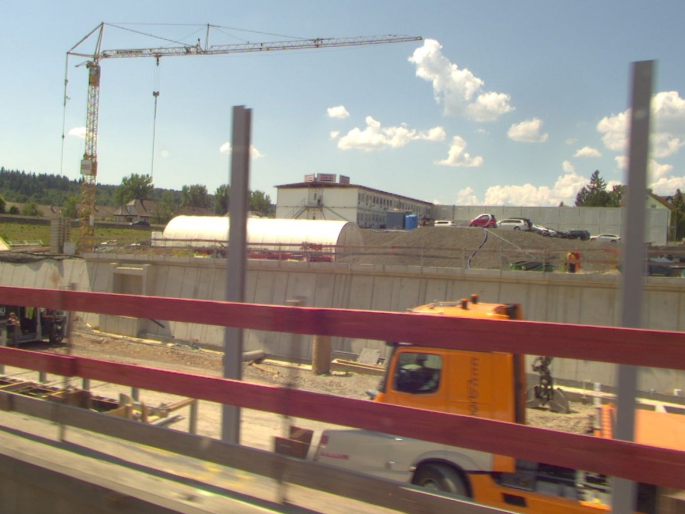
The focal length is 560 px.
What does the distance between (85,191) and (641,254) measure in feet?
206

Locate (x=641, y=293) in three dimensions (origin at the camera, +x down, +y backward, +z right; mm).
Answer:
(363, -6290, 3125)

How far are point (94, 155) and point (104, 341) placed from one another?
3506 centimetres

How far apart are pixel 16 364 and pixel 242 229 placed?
17.9 metres

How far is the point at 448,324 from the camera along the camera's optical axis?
10.4m

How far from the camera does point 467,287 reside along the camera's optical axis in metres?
28.7

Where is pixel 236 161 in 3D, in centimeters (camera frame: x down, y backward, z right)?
(-136, -821, -158)

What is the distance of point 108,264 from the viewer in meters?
37.6

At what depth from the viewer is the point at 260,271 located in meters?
33.0

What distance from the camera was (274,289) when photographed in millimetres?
32569

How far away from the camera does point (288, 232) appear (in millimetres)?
67611

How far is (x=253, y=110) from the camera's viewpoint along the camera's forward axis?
836cm

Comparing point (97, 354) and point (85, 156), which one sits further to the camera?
point (85, 156)

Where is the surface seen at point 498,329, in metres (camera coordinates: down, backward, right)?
(1.19, -10.03, 2.65)

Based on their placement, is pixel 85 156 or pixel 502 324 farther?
pixel 85 156

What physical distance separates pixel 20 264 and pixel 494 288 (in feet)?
113

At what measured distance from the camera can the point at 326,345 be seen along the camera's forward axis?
2816cm

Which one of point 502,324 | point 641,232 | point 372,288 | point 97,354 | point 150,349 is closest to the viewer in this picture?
point 641,232

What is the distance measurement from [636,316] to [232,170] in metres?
5.34

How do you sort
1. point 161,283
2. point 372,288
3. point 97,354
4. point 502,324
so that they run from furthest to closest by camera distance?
point 161,283
point 372,288
point 97,354
point 502,324

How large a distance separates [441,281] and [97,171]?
151 ft

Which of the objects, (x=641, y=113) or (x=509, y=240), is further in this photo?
(x=509, y=240)

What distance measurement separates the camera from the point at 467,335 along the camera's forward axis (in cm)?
1022
